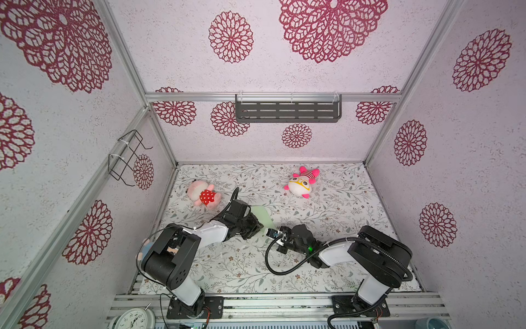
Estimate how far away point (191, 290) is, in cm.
61.1
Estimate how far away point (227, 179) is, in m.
1.159
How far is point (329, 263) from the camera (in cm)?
65.5
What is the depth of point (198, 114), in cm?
103.6
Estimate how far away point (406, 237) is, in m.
0.963
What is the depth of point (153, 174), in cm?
106.1
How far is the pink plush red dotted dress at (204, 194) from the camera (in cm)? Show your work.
Real size ≈ 12.5 cm
Edge pixels: (200, 206), (208, 183)
Apparent size = √((208 - 200)² + (206 - 183)²) = 24 px
Focal length ≈ 200 px
Depth = focal length × real size / apparent size = 200 × 12.5 / 24 = 104.2 cm
